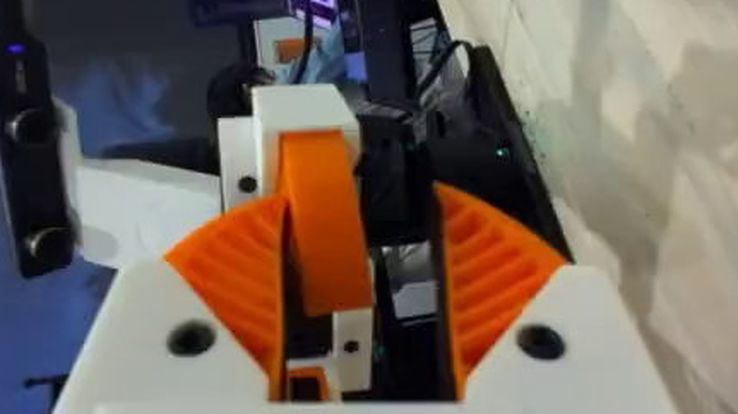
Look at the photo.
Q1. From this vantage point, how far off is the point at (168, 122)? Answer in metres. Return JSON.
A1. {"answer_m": 2.20}

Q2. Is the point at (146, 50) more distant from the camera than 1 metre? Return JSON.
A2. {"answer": true}

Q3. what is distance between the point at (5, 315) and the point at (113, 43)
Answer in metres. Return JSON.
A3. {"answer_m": 1.02}

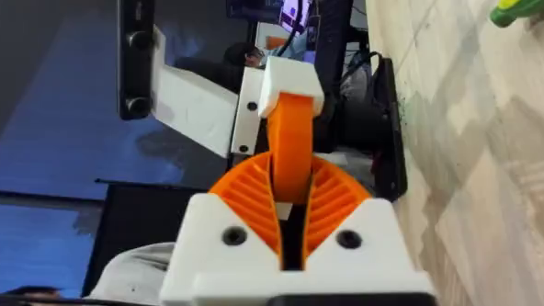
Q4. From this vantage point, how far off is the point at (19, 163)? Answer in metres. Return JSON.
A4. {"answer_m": 1.95}

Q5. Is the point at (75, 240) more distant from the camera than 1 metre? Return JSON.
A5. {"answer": true}

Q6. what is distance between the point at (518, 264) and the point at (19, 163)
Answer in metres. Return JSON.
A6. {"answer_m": 2.35}

